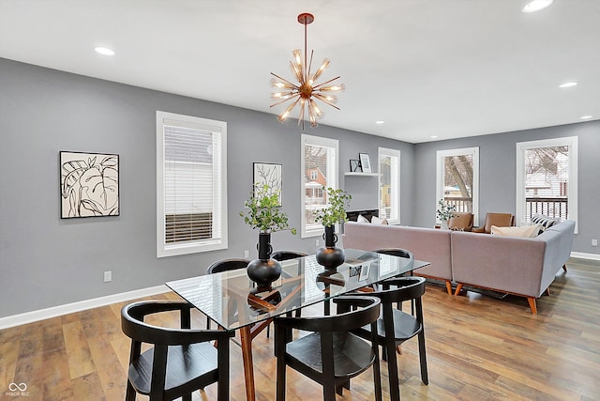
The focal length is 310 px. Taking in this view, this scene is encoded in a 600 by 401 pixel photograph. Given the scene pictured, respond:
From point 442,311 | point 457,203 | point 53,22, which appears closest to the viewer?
point 53,22

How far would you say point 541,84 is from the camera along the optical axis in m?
3.66

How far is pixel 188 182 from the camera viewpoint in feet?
13.7

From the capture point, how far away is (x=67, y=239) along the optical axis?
3.27 metres

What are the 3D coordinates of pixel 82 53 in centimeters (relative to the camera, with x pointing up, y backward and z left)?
(135, -283, 200)

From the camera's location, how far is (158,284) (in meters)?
3.90

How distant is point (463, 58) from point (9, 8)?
12.1ft

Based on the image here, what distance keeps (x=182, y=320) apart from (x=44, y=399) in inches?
42.9

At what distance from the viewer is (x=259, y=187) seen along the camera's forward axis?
450cm

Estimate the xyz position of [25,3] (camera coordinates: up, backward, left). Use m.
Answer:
(1.34, -2.10, 1.86)

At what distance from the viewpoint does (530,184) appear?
641 cm

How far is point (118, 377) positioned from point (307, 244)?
3.73m

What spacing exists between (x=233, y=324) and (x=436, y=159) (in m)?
7.59

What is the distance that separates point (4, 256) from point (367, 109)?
4.74 m

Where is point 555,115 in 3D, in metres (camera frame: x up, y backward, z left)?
(1.43, -5.16, -4.27)

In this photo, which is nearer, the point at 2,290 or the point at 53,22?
the point at 53,22

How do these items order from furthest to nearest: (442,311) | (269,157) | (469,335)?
(269,157) > (442,311) > (469,335)

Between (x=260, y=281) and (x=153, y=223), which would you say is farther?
(x=153, y=223)

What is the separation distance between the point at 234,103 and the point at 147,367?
370cm

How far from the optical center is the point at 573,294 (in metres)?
3.79

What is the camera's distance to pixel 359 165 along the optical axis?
6.55 m

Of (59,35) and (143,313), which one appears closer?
(143,313)

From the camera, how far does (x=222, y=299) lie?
1.78 meters
